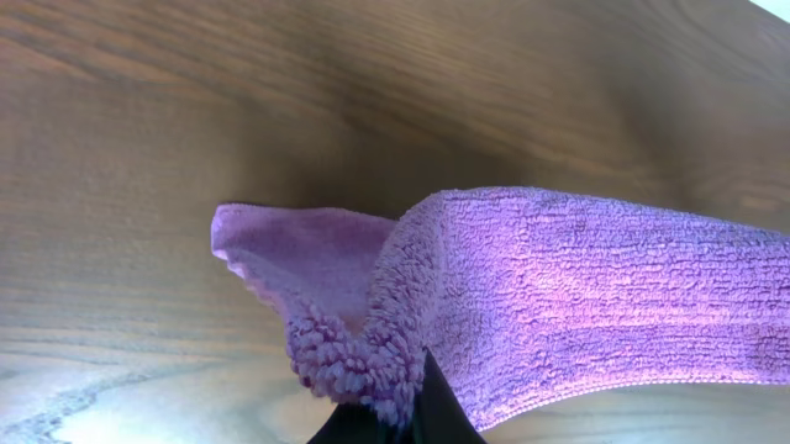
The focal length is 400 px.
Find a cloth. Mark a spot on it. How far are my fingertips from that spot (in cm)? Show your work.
Where the fingertips would meet: pixel (395, 364), depth ~ 9.5 cm
Cloth: pixel (569, 295), depth ~ 17.1 cm
Ahead = object depth - fingertip depth = 17.1 - 9.5 = 7.6 cm
Right of the fingertips ~ 7.4 cm
Down from the fingertips ~ -0.3 cm
Total distance = sqrt(ahead**2 + right**2 + down**2) = sqrt(7.6**2 + 7.4**2 + (-0.3)**2) = 10.6 cm
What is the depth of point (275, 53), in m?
0.31
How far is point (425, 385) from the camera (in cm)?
7.2
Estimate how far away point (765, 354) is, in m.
0.17
